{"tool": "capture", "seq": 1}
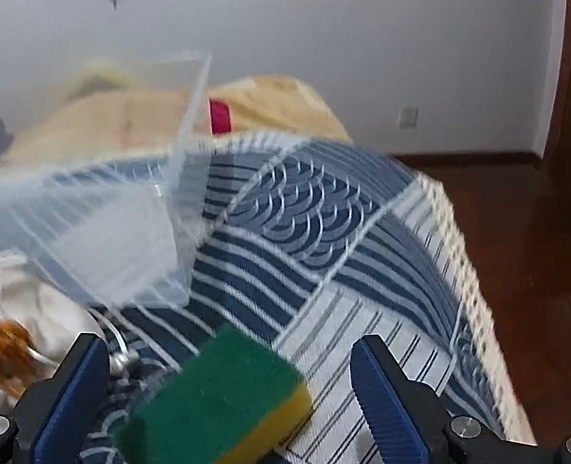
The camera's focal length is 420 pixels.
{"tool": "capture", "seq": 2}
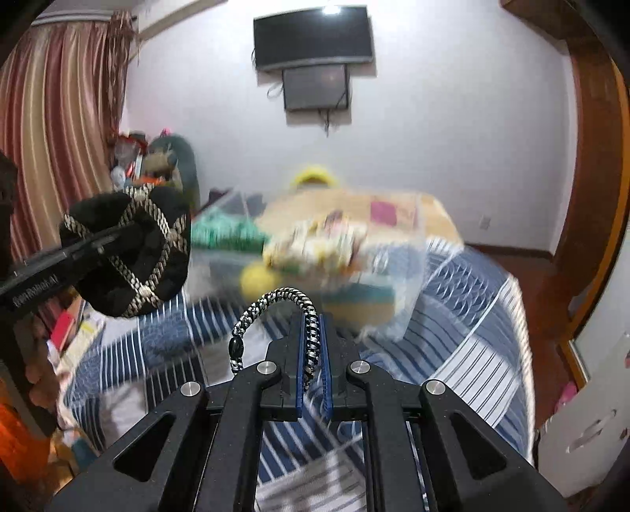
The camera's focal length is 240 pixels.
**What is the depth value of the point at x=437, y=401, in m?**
0.06 meters

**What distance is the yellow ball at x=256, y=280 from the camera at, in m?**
0.21 meters

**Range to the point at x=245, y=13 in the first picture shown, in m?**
1.38 meters

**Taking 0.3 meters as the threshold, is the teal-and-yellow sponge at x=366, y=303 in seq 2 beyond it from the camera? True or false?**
false

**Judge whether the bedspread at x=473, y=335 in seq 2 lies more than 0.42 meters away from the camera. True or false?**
false

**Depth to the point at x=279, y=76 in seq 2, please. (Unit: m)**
1.20 meters

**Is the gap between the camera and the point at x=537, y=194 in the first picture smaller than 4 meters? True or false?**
true

